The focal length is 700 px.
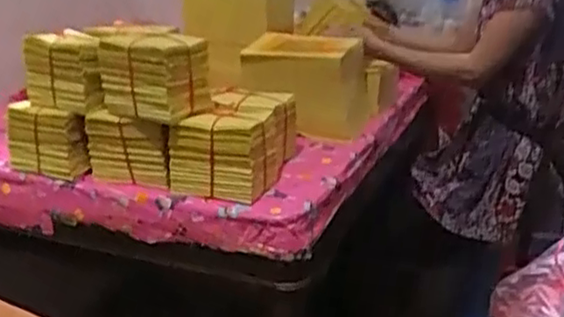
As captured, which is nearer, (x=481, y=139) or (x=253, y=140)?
(x=253, y=140)

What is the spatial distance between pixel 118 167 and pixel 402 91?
926mm

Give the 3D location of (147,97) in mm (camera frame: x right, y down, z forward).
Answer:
(-237, -107, 1226)

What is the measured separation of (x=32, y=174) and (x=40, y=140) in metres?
0.073

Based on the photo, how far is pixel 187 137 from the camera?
48.37 inches

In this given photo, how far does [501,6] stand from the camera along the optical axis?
155.1 centimetres

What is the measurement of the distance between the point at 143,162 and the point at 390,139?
79.7cm

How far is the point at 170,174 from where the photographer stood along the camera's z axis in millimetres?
1291

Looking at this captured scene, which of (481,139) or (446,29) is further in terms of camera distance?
(446,29)

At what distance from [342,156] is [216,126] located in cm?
33.9

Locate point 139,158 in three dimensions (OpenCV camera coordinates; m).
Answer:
(-0.270, -0.001, 1.315)

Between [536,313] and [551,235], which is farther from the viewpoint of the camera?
[551,235]

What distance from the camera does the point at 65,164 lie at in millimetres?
1372

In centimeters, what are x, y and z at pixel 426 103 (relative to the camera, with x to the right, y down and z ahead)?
(40.7, -15.5, 197.4)

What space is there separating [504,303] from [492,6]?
27.52 inches

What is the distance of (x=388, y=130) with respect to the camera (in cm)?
185.5

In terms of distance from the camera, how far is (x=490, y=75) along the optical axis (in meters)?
1.673

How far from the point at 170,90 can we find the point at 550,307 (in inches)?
31.53

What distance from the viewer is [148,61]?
1.196m

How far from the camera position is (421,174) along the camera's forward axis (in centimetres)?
177.1

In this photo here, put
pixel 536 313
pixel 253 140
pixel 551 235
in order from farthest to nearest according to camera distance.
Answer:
pixel 551 235 → pixel 536 313 → pixel 253 140

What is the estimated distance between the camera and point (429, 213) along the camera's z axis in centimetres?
172.3

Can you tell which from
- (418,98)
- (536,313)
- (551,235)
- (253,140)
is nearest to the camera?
(253,140)
